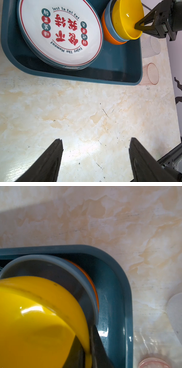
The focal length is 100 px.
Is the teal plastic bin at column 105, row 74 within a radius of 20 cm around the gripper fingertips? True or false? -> False
